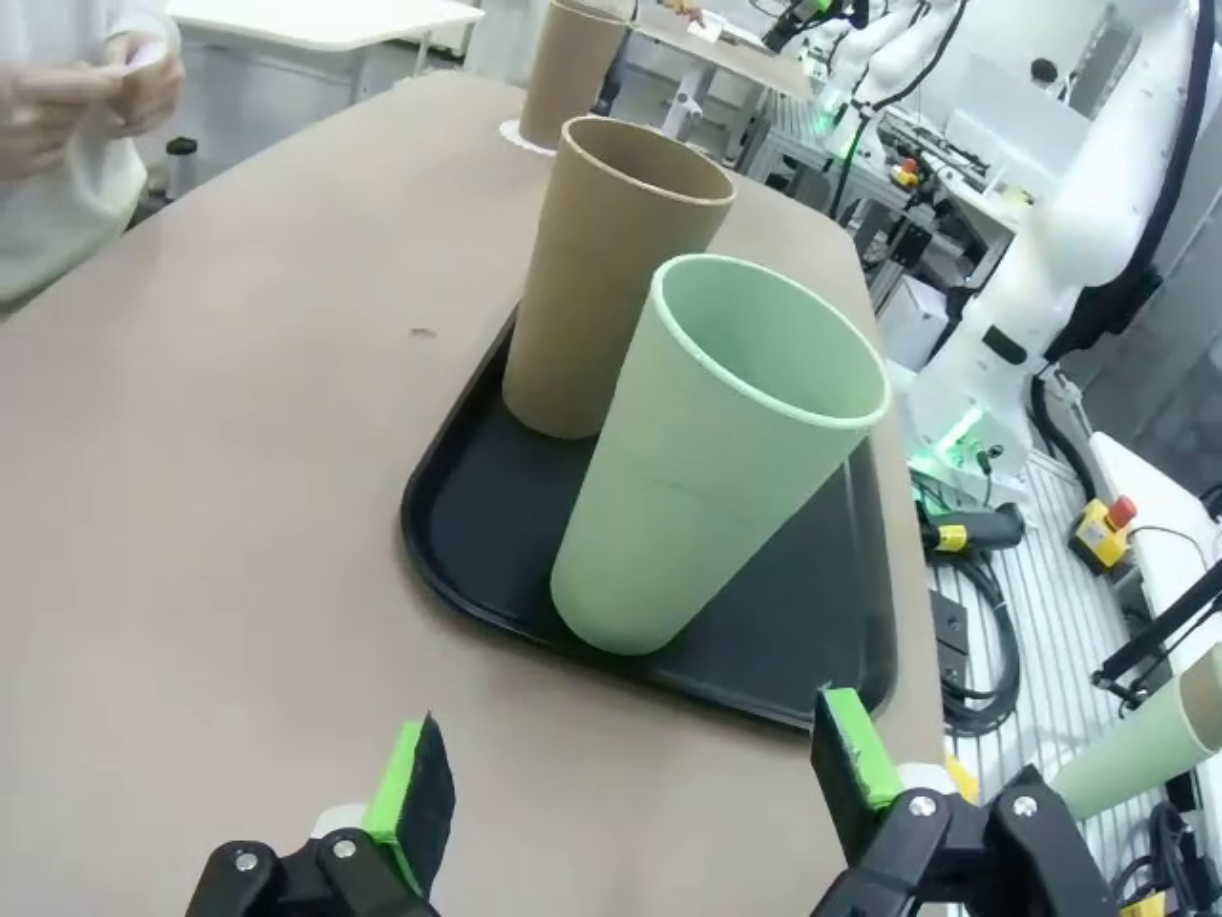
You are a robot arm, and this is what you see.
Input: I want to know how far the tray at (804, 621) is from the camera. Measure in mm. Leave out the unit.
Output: 349
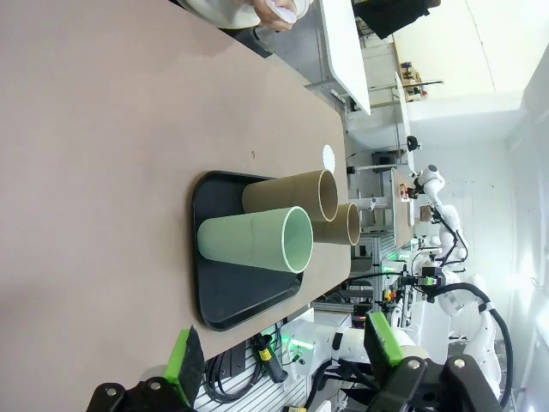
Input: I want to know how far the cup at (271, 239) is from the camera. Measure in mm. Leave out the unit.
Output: 376
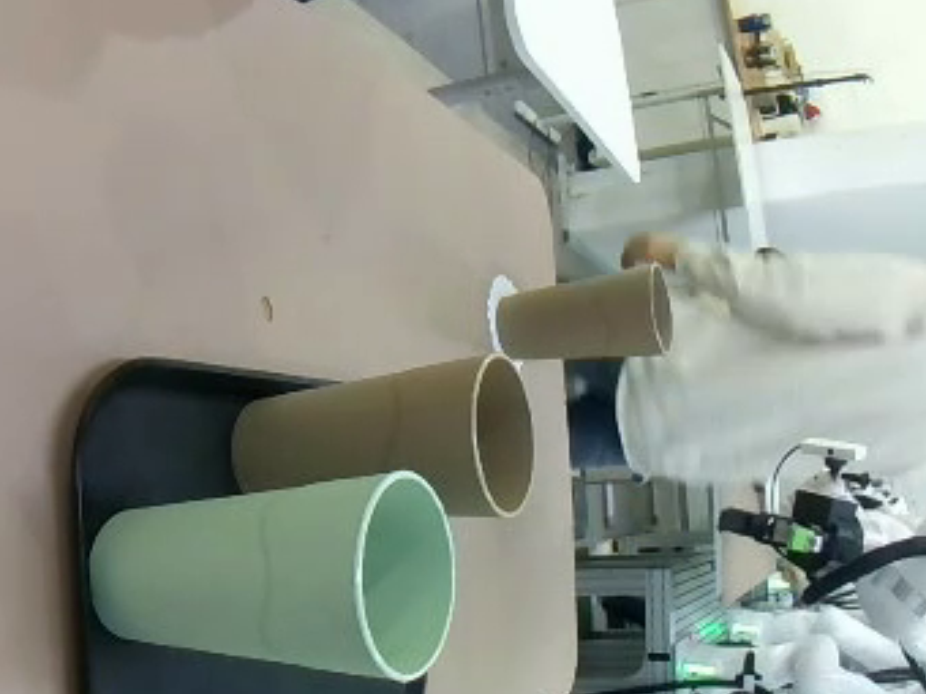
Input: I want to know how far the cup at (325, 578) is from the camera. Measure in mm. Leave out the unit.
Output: 378
